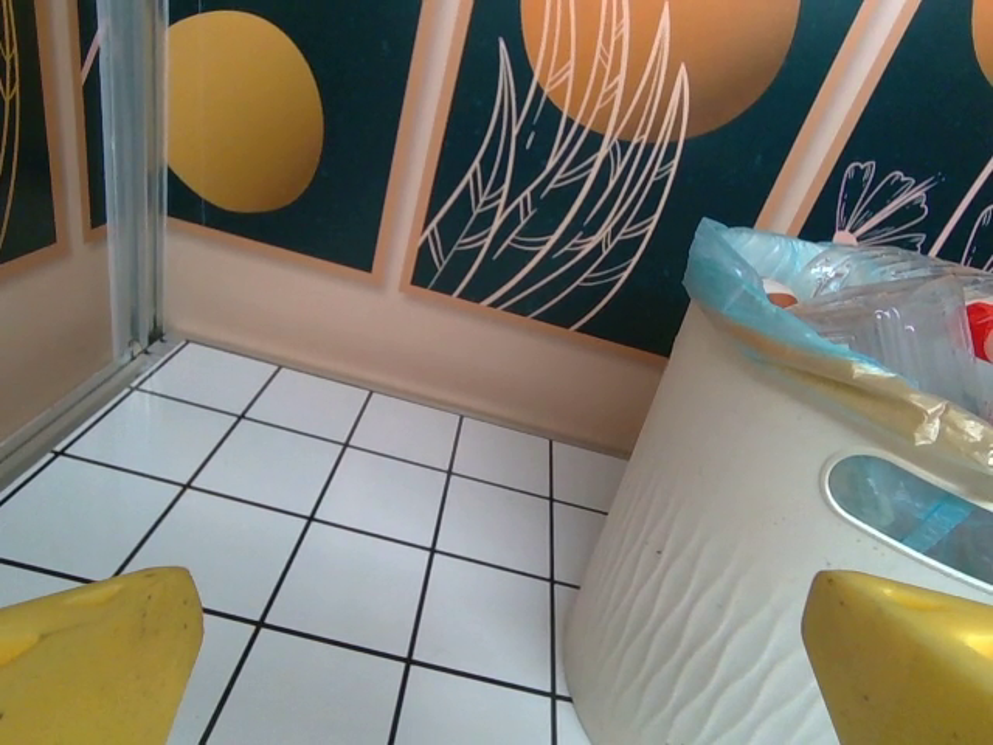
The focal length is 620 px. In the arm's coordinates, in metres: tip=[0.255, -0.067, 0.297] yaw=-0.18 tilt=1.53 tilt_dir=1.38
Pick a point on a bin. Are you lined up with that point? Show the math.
Bin: pixel (685, 644)
Going straight down, the gripper lands: below the image
Offset right in the image ≈ 0.144 m
Offset up in the image ≈ 0.139 m
Image right, in the arm's axes = (cos(yaw), sin(yaw)) = (cos(-0.18), sin(-0.18)) = (0.984, -0.179)
Image up, in the arm's axes = (-sin(yaw), cos(yaw)) = (0.179, 0.984)
Move = offset right × image right + offset up × image up = 0.144 × (0.984, -0.179) + 0.139 × (0.179, 0.984) = (0.167, 0.111) m
Goal = tip + move = (0.255, -0.067) + (0.167, 0.111) = (0.422, 0.044) m
Length of the move = √(0.167² + 0.111²) = 0.201 m
Lined up (within 0.02 m)? 0.201 ≥ 0.02, so no
